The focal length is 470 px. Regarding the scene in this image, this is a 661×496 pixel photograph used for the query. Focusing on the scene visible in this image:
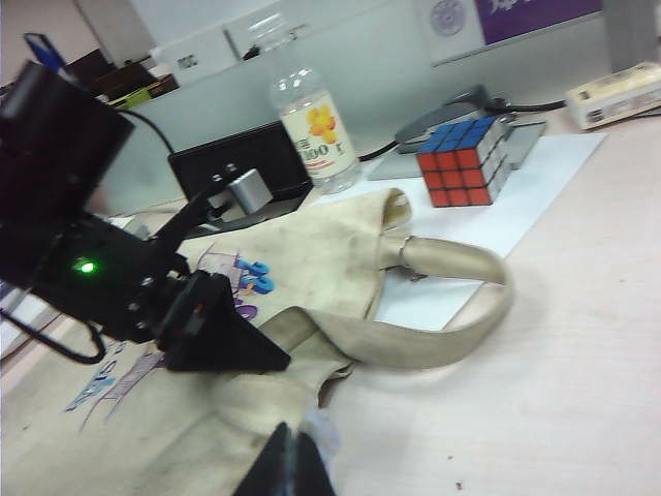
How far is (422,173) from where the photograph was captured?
420 mm

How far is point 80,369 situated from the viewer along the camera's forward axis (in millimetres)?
447

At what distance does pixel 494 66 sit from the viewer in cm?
50.8

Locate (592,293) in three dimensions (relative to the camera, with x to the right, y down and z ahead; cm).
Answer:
(15.3, 2.8, 28.1)

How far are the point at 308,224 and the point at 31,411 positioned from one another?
0.300 metres

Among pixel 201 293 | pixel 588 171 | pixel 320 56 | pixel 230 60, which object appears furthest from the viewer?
pixel 230 60

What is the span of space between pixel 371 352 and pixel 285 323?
6.3cm

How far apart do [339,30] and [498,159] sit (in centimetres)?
25.7

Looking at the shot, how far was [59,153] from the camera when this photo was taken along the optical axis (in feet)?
0.757

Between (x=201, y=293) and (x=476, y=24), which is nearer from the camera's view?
(x=201, y=293)

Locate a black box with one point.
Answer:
(232,165)

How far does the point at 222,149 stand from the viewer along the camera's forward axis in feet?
2.160

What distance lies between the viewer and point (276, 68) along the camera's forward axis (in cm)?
51.8

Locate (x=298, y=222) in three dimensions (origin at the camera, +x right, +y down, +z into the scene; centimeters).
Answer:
(-3.4, -2.2, 42.5)

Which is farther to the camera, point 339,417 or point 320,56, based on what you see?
point 320,56

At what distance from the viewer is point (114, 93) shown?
107.6cm

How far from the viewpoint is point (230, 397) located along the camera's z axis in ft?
0.946

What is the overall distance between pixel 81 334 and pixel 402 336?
0.404 metres

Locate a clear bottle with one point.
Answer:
(315, 130)
